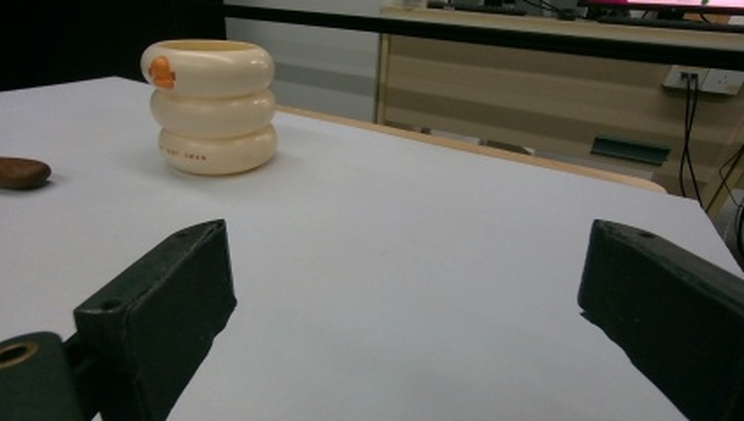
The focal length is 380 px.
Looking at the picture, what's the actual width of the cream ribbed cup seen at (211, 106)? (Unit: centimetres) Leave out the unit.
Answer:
9.8
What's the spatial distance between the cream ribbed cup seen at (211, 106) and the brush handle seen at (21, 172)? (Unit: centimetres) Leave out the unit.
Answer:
14.4
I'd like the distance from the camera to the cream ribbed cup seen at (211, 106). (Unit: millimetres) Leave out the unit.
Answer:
298
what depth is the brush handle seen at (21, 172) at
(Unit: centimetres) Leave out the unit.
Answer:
27.9
